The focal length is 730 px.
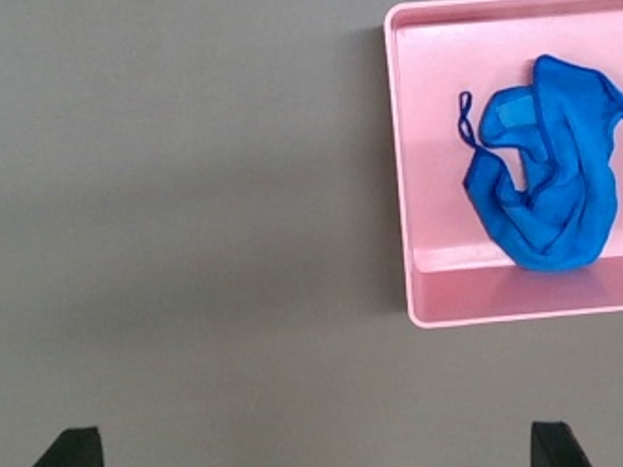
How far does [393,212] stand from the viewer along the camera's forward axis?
634 millimetres

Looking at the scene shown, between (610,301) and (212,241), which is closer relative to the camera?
(610,301)

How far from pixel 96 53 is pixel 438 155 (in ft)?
1.00

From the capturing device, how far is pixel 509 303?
57.6 centimetres

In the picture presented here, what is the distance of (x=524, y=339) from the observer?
65.4 cm

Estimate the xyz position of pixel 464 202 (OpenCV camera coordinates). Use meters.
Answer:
(0.135, -0.027, 0.627)

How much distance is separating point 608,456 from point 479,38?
40.9cm

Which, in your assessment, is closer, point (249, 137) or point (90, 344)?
point (249, 137)

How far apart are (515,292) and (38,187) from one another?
42.3cm

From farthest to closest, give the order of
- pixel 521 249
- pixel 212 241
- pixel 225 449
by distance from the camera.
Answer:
pixel 225 449 > pixel 212 241 > pixel 521 249

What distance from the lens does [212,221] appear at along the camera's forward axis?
650 mm

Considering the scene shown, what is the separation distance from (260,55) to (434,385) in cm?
33.8

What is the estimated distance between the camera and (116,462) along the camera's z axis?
723 mm

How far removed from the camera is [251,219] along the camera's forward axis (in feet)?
2.12

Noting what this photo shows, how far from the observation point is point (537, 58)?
1.883ft

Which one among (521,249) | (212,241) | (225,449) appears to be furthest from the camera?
(225,449)

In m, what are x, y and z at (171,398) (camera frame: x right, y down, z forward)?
(-0.129, 0.153, 0.700)

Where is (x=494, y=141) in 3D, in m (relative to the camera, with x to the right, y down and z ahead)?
(0.154, -0.078, 0.594)

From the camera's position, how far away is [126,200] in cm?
65.2

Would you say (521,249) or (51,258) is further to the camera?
(51,258)

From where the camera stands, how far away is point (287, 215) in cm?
64.3

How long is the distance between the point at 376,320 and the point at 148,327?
0.21m

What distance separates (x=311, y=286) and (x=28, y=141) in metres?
0.28
